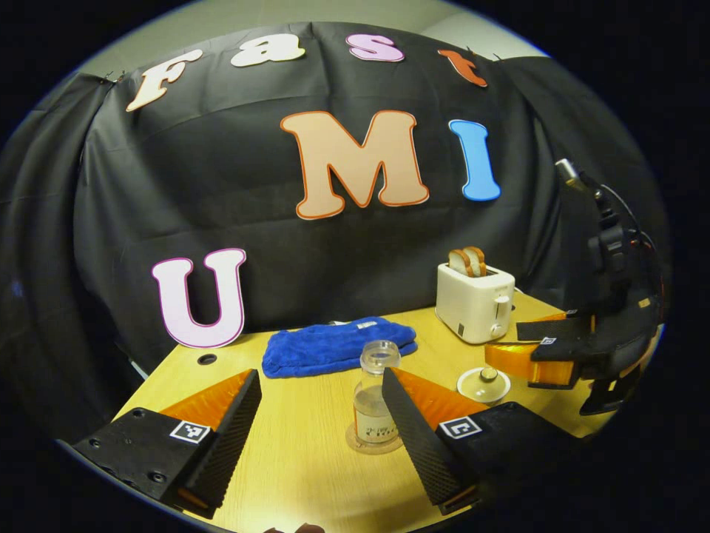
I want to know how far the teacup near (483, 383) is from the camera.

27.4 cm

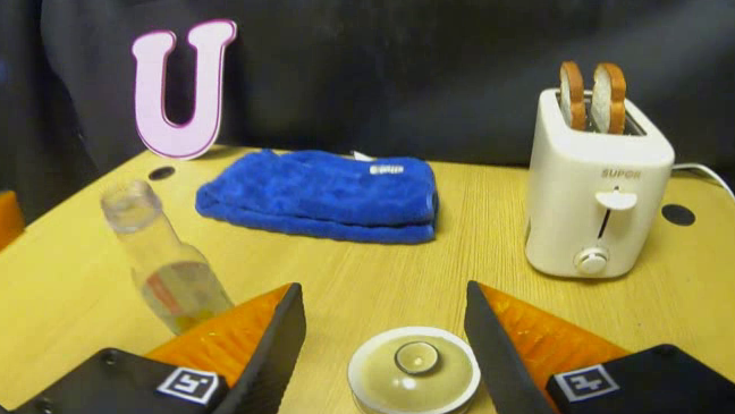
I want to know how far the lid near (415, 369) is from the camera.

22.5 cm

